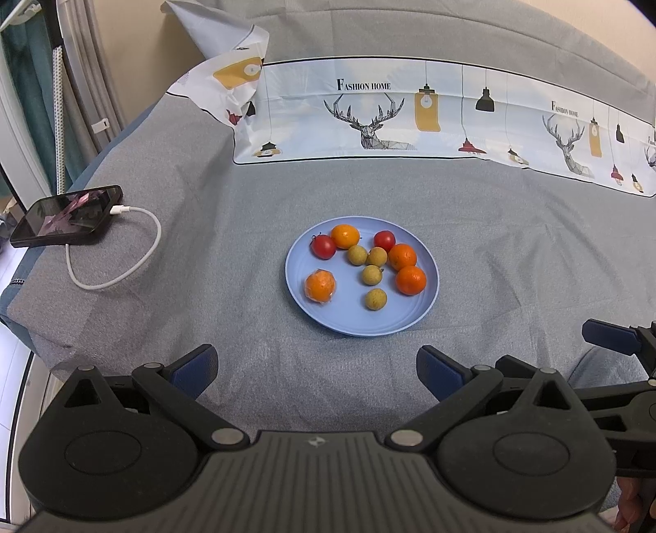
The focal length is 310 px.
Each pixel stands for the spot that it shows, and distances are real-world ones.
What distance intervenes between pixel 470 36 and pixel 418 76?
0.601 feet

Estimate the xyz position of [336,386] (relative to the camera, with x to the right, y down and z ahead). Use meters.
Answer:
(0.017, 0.115, 0.300)

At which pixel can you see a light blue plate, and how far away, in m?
(320, 311), 0.353 m

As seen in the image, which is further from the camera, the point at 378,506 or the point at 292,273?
the point at 292,273

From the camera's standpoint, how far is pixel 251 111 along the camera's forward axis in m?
0.62

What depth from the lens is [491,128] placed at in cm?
62.1

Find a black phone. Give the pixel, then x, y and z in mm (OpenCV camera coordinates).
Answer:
[67,216], at (-261, -60, 231)

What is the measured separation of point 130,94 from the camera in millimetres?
717

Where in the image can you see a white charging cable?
(124, 274)

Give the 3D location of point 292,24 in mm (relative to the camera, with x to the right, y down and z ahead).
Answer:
(-60, -538, 494)

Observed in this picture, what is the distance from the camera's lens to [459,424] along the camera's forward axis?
0.208ft

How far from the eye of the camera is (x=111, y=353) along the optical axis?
0.664 feet

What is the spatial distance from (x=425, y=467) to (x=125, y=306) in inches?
10.47

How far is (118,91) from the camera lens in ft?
2.29

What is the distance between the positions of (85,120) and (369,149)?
2.417 feet

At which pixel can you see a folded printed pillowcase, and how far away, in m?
[410,115], 0.629 m

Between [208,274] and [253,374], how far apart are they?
0.16m

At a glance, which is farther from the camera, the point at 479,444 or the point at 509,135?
the point at 509,135

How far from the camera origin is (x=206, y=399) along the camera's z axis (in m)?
0.29

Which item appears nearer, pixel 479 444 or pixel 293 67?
pixel 479 444

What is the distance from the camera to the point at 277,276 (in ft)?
1.27
